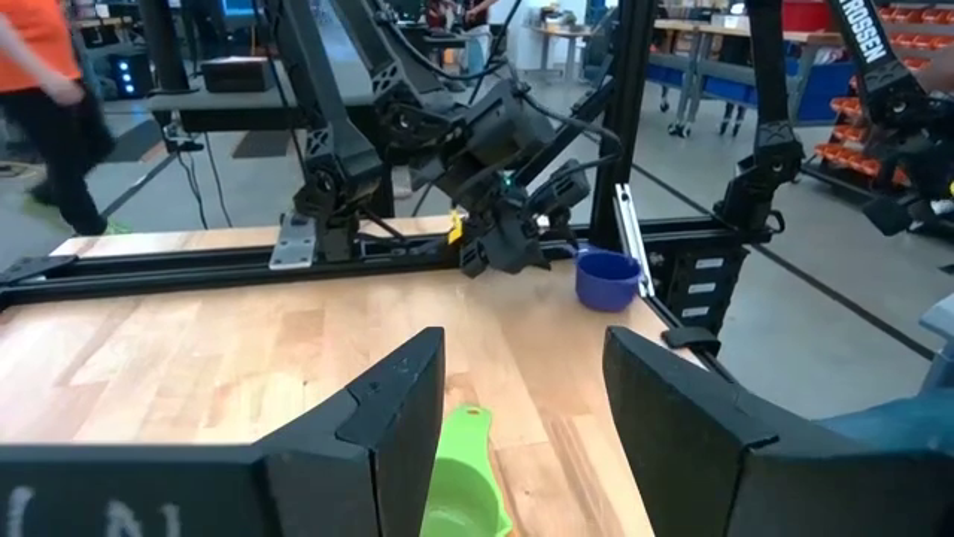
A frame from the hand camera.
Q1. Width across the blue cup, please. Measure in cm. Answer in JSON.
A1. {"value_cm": 7.0}

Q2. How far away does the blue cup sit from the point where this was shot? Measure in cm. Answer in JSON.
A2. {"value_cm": 59.8}

